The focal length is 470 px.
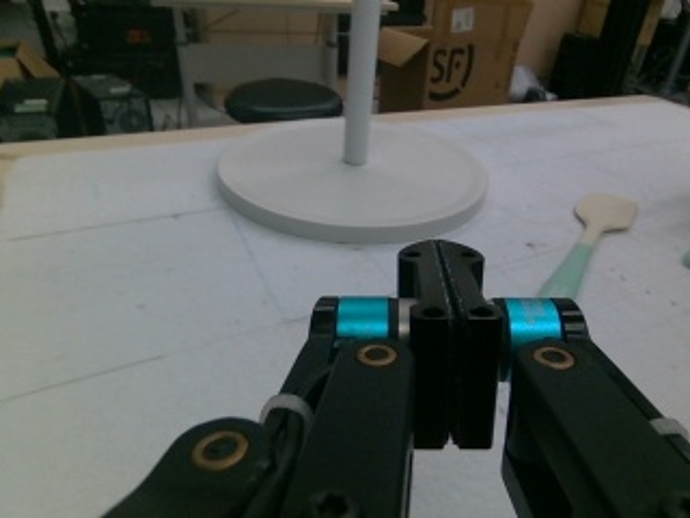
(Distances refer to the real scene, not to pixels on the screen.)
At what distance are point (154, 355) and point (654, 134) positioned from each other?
0.562m

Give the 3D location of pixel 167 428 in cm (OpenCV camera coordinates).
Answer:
(-6.6, 6.3, 18.2)

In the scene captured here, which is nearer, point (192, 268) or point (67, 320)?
point (67, 320)

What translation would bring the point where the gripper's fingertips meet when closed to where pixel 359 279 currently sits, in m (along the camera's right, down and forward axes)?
(-0.012, 0.004, 0.150)

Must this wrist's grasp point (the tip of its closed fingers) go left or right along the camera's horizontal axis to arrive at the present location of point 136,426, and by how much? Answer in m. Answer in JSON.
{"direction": "left", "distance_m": 0.098}

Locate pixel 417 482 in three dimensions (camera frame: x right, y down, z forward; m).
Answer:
(0.026, 0.079, 0.163)

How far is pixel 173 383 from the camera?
200 millimetres

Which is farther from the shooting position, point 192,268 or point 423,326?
point 192,268

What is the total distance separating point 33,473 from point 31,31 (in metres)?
3.199

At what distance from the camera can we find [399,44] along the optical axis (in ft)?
5.592

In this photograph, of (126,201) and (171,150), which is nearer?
(126,201)

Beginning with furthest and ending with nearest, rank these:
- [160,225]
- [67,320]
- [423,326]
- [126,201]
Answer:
1. [126,201]
2. [160,225]
3. [67,320]
4. [423,326]

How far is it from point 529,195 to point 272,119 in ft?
3.100

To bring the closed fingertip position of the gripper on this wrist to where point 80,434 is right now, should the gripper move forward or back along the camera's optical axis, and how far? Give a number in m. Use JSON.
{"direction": "forward", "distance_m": 0.068}

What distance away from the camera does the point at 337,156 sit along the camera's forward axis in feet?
1.239

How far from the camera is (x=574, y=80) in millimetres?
2950

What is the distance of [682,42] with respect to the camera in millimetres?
2954

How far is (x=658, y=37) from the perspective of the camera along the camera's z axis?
3.283 meters

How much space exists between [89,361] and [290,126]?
0.283 metres

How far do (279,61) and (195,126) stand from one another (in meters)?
0.432

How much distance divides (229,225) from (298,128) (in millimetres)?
161

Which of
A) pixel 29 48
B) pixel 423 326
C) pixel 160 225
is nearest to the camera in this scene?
pixel 423 326

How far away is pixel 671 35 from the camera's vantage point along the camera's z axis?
321.3cm

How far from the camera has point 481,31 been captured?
1.741 m

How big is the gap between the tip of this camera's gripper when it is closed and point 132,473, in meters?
0.127

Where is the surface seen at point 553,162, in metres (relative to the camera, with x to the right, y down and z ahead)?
(0.195, -0.090, 0.420)

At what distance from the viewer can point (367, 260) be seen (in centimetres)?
27.8
